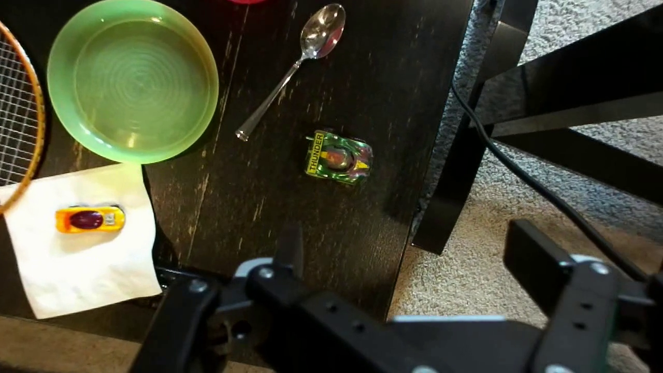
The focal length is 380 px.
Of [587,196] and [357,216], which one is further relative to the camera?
[587,196]

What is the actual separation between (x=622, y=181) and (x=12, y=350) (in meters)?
1.31

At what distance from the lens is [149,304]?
1.543ft

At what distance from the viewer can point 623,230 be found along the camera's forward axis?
3.152 ft

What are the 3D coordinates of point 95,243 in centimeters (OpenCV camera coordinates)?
(-28.7, 6.6, 45.6)

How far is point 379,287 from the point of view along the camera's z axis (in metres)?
0.50

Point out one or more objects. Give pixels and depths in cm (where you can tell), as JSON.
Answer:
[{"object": "green toy car", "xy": [339, 157], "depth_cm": 43.3}, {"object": "white napkin", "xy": [103, 275], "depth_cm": 45.3}, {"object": "smaller yellow-orange toy car", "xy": [90, 219], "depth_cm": 44.5}, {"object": "spoon", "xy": [295, 62], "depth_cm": 47.0}, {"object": "cable", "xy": [549, 199]}, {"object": "green plate", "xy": [137, 85], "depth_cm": 46.0}]

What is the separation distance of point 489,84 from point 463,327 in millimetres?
756

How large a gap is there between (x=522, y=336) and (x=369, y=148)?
372 mm

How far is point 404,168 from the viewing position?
0.49 meters

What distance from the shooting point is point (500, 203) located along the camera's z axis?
92.7 cm

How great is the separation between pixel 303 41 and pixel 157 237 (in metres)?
0.30

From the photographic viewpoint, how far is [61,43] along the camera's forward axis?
0.44 metres

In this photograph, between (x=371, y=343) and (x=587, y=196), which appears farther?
(x=587, y=196)

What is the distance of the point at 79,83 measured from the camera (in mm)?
455

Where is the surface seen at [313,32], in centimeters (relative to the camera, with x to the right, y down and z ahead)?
(-2.5, -19.0, 45.9)

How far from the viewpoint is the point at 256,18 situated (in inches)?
18.35

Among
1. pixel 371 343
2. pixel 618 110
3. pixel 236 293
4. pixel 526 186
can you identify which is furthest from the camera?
pixel 526 186
